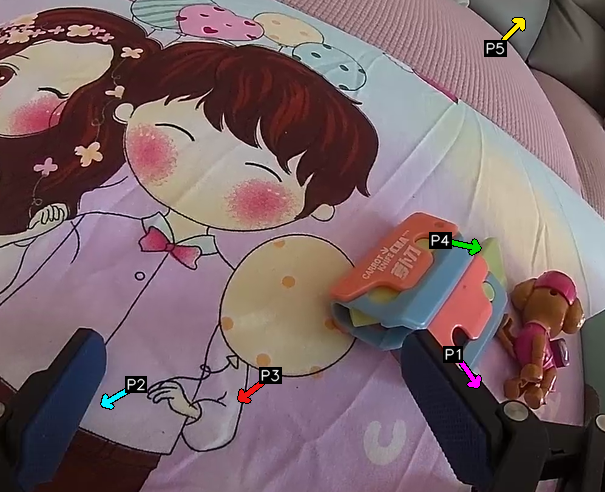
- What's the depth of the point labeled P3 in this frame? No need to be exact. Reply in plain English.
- 13 cm.
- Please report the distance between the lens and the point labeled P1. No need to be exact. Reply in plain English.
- Looks like 8 cm.
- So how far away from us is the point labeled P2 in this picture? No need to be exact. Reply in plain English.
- I'd say 11 cm.
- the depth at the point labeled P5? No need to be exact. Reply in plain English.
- The camera is 66 cm from the point labeled P5.
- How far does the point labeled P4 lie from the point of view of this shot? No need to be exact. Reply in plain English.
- I'd estimate 20 cm.
